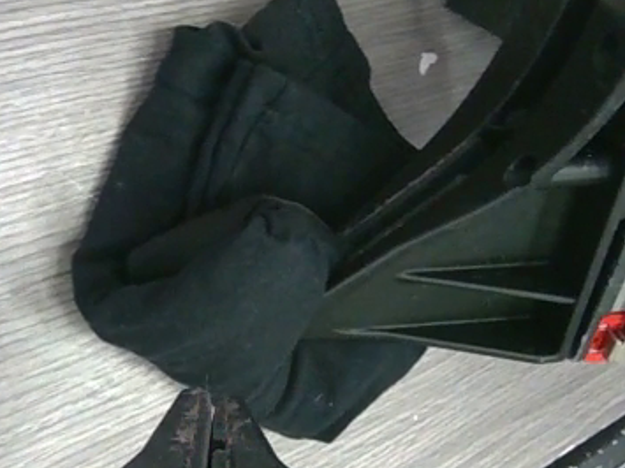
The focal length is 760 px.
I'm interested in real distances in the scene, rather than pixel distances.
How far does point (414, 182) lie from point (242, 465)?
0.140 m

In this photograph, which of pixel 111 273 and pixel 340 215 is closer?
pixel 111 273

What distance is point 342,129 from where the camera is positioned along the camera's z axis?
0.771ft

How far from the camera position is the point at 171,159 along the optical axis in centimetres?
21.9

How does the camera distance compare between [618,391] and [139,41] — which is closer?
[139,41]

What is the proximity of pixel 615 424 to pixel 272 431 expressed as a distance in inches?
8.70

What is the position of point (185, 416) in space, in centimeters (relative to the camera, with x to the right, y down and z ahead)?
(-2.1, 3.0, 12.1)

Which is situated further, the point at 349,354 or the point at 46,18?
the point at 349,354

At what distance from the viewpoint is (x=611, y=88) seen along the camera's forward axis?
17.9 cm

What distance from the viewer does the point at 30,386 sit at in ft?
0.676

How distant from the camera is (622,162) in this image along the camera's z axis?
0.191 meters

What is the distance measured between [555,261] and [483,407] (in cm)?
13.0

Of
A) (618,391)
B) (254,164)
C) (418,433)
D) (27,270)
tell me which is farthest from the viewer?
(618,391)

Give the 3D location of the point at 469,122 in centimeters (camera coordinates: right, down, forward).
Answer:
(4.3, -3.1, 22.3)

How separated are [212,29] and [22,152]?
0.206ft

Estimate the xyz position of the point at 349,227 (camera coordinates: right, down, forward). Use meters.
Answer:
(0.010, -0.001, 0.232)

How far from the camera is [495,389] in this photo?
33.5 cm

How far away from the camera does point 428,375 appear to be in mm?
308

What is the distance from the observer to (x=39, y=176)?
206mm

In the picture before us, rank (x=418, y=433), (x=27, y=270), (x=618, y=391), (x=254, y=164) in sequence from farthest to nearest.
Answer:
(x=618, y=391)
(x=418, y=433)
(x=254, y=164)
(x=27, y=270)

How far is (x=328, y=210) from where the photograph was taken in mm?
242

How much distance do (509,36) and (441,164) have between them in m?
0.038

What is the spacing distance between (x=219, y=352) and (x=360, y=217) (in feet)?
0.196
